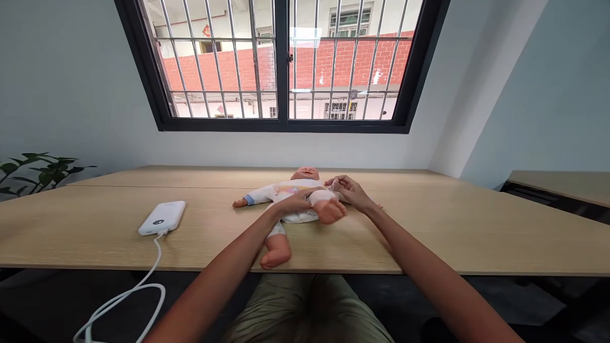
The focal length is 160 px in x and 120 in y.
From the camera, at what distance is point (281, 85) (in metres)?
0.839

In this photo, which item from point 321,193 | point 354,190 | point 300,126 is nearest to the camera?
point 321,193

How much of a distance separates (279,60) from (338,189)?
0.883 meters

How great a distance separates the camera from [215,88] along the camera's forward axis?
4.192 m

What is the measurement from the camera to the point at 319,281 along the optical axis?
1.405 ft

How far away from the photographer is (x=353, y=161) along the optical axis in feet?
5.085

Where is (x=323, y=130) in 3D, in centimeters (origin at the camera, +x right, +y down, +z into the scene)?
(10.9, -33.1, 99.7)

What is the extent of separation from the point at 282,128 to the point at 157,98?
704 mm

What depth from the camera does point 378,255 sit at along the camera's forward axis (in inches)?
13.16

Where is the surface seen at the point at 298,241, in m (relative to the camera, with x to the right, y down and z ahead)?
(-0.015, 0.206, 0.360)

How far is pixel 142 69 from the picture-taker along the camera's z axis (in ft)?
2.531

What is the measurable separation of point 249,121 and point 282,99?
0.245 metres

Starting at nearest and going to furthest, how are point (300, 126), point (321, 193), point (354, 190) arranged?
point (321, 193) < point (354, 190) < point (300, 126)

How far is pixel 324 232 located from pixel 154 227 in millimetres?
405

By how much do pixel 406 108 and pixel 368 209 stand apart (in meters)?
0.904

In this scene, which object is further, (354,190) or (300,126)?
(300,126)

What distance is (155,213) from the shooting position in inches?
16.31

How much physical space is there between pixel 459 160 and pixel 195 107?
7.319 meters

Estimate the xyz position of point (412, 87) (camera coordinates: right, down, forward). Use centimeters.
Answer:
(56.2, -58.5, 88.1)

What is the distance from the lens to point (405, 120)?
95.0cm

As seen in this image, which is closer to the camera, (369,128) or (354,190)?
(354,190)

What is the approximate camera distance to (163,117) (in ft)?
2.949
